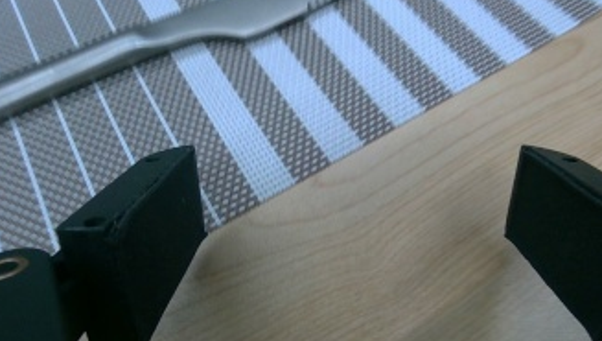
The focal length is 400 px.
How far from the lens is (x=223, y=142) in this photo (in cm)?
12.1

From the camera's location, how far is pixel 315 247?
4.15 inches

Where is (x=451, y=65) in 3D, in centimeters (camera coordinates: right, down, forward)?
(5.0, -3.5, 12.9)

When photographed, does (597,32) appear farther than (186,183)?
Yes

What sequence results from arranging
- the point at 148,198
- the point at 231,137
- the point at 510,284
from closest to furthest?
the point at 148,198 → the point at 510,284 → the point at 231,137

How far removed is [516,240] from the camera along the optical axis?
0.100m

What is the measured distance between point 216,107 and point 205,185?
1.03 inches

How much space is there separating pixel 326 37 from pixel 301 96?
0.084 ft

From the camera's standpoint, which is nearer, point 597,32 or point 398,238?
point 398,238

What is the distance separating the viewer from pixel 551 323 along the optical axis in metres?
0.093

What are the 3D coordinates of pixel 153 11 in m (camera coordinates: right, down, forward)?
(-0.051, -0.056, 0.146)

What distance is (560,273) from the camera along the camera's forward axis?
7.6cm

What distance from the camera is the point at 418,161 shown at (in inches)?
4.52

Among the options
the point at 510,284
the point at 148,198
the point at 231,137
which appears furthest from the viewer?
the point at 231,137

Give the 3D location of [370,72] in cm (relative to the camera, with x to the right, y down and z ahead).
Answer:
(2.3, -3.2, 12.9)

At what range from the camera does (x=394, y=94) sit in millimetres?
125

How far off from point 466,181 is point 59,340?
99mm

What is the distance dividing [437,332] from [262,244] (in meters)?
0.050

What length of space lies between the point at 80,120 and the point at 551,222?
132mm

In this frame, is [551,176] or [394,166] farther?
[394,166]

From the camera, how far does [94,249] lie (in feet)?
0.217

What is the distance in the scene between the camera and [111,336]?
7.1cm

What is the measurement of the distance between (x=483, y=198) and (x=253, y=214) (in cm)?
6.5
